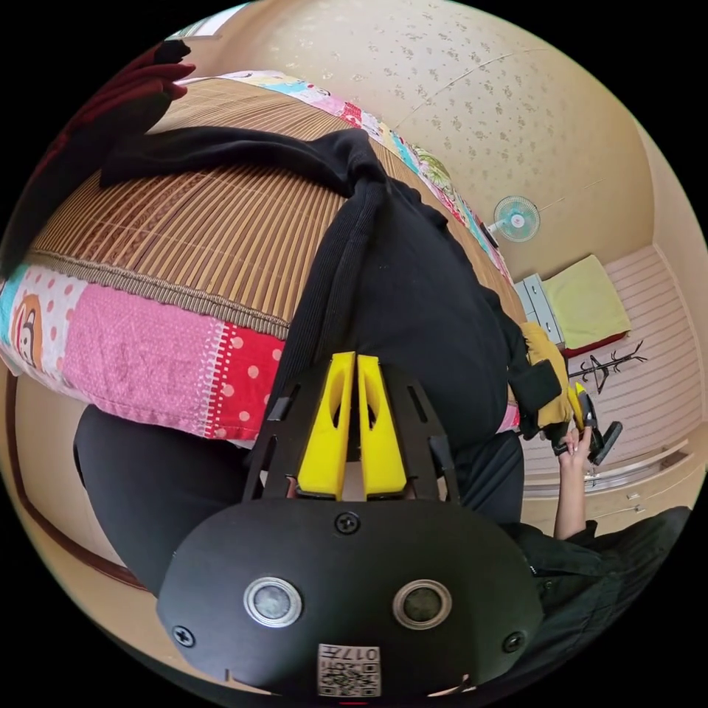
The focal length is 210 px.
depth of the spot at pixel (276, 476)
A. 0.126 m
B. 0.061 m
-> B
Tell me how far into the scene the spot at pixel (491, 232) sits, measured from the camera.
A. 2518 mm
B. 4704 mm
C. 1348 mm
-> C
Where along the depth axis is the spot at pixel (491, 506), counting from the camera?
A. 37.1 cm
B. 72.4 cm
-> A
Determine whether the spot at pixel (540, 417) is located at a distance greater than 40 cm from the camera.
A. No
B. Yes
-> B
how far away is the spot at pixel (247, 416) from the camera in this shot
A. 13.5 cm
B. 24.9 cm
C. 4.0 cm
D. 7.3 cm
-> A
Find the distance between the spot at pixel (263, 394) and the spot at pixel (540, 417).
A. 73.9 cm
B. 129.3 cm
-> A
